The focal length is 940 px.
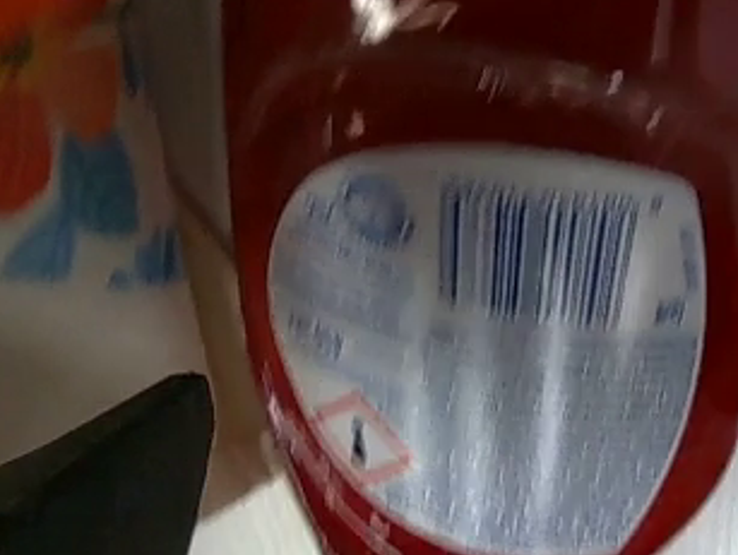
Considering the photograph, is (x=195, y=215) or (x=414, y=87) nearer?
(x=414, y=87)

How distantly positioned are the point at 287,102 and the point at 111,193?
33mm

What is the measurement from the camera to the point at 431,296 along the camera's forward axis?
140 millimetres

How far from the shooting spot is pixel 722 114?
0.391 ft

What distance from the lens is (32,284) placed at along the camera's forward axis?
142 millimetres

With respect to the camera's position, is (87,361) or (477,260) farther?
(87,361)

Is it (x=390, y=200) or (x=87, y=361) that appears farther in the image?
(x=87, y=361)

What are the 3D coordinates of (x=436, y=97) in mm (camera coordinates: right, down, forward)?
(9, -24, 124)

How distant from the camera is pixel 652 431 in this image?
145 millimetres

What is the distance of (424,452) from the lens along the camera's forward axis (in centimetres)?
15.9

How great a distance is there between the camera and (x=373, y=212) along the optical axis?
0.137m

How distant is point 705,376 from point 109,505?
0.086 metres

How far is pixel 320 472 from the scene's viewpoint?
0.174 meters

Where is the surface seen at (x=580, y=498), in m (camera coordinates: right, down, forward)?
(0.035, 0.037, 0.154)

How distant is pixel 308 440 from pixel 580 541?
0.168ft

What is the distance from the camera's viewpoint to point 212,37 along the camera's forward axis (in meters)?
0.188

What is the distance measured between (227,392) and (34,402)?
0.247ft

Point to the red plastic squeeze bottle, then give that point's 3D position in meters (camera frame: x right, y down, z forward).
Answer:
[501,339], at (0.020, 0.009, 0.140)
